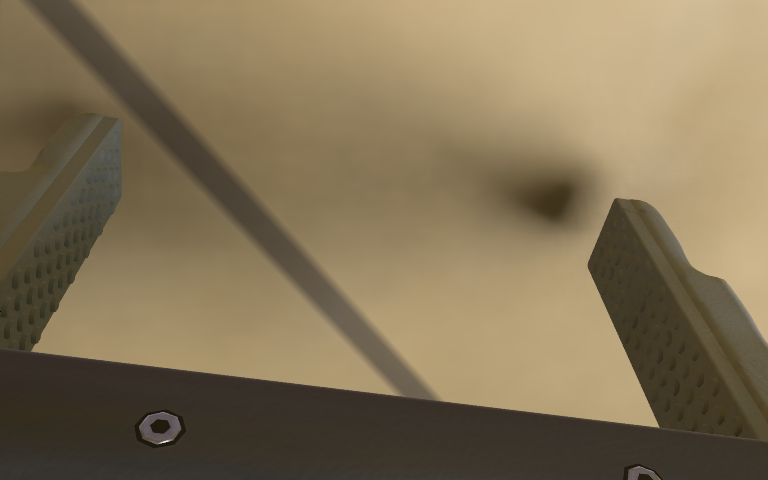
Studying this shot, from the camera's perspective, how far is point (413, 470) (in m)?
0.071

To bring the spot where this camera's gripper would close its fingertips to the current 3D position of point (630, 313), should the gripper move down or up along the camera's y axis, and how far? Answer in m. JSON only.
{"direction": "down", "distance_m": 0.025}

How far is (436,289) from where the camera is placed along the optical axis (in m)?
0.196

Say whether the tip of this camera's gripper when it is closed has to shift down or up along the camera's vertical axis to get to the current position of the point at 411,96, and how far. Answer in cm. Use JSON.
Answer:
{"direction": "up", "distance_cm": 2.3}

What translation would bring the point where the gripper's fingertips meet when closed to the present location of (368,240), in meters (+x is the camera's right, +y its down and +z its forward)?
(-0.001, 0.010, 0.022)

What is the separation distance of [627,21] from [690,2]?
1.4cm

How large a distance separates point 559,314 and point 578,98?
2.54 inches

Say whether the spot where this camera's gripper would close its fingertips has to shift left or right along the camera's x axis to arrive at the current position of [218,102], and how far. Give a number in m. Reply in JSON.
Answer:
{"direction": "left", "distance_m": 0.035}

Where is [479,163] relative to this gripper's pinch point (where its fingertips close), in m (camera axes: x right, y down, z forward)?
(0.027, -0.009, 0.011)

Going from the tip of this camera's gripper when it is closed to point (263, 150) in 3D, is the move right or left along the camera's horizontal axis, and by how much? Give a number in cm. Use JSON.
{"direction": "left", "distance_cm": 2.6}

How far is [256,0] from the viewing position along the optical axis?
15.3 cm

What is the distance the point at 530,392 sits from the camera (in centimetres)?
21.8

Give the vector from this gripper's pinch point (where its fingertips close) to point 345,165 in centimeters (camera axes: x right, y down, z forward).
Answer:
(-0.6, -0.8, 1.0)

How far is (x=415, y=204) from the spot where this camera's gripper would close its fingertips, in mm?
20

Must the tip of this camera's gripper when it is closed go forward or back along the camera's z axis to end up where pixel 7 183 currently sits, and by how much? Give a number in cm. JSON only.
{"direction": "back", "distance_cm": 4.2}

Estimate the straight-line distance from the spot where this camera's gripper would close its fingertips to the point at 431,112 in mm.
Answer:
25

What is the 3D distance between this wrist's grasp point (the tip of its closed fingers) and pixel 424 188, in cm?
2.0

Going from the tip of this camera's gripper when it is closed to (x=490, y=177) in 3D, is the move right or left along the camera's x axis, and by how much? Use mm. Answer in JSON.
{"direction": "right", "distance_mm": 30}

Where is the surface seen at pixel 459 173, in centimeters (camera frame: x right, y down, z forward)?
(1.9, -1.6, 17.6)

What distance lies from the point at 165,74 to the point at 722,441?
132mm
